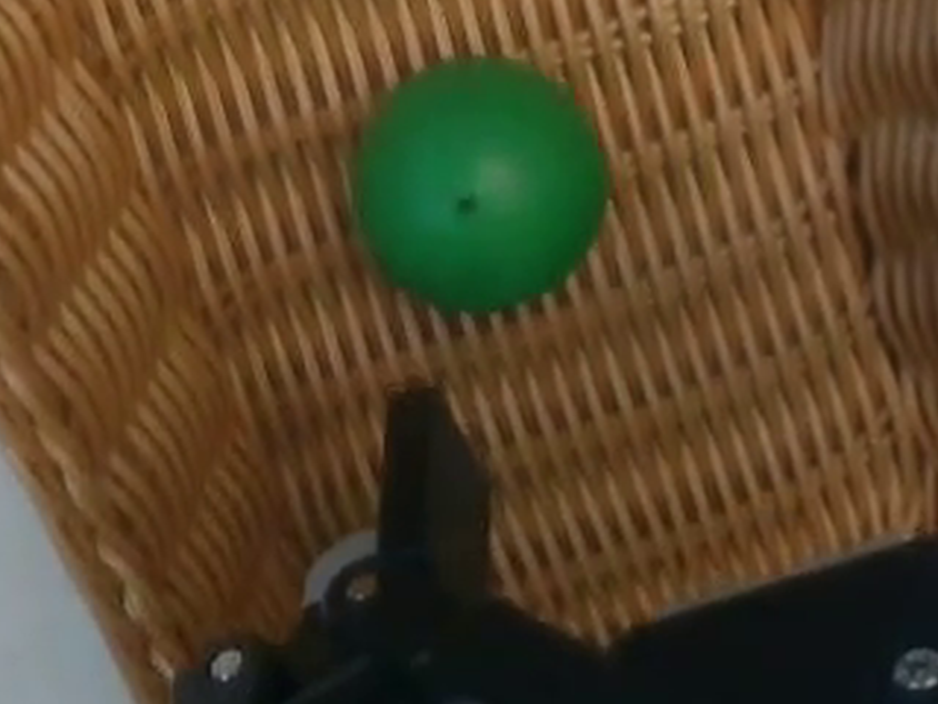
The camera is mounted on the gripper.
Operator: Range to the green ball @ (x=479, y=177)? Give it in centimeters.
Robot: about 30.9 centimeters
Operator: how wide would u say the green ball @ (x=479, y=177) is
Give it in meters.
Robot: about 0.046 meters
